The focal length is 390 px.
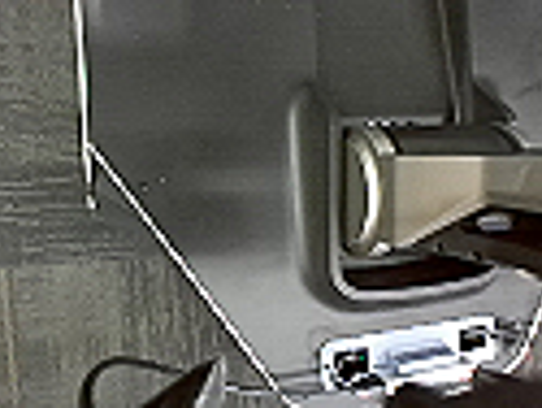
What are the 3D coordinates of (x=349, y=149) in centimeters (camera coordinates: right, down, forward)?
(7.2, -5.0, 36.1)

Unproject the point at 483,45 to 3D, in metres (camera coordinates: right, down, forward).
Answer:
(0.250, -0.186, 0.458)

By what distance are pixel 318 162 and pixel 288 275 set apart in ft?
0.385

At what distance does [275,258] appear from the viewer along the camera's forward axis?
39.0cm

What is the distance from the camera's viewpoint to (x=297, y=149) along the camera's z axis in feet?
1.290

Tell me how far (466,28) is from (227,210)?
1.154ft

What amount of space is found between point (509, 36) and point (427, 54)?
100mm

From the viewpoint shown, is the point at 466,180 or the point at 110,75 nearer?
the point at 466,180

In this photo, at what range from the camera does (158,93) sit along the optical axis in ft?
1.198

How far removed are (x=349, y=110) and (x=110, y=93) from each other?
248mm

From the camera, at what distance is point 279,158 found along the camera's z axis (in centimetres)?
39.3

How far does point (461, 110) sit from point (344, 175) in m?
0.199

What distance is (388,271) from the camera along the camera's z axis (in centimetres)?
44.1

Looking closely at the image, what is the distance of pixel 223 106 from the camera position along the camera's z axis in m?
0.380

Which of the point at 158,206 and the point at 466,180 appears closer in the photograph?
the point at 466,180

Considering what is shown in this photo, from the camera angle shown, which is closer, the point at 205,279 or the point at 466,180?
the point at 466,180

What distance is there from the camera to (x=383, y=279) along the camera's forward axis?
41.8 cm

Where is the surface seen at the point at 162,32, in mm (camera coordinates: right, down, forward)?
(-101, -160, 367)

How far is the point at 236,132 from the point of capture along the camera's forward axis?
0.382 metres

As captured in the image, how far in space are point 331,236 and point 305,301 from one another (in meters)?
0.076

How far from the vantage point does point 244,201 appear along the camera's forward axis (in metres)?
0.383
